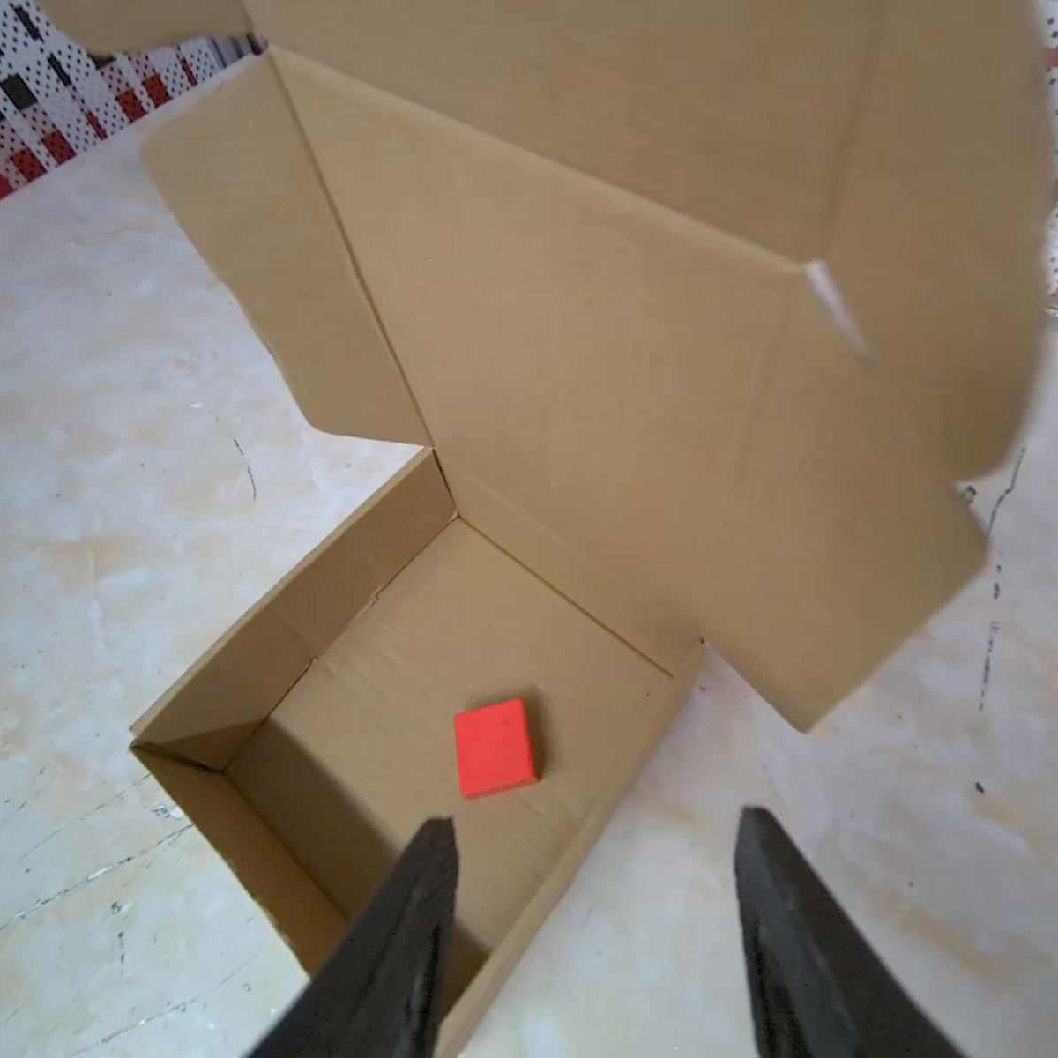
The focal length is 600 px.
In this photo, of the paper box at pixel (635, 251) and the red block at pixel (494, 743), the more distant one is the red block.
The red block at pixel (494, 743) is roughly 30 millimetres across.
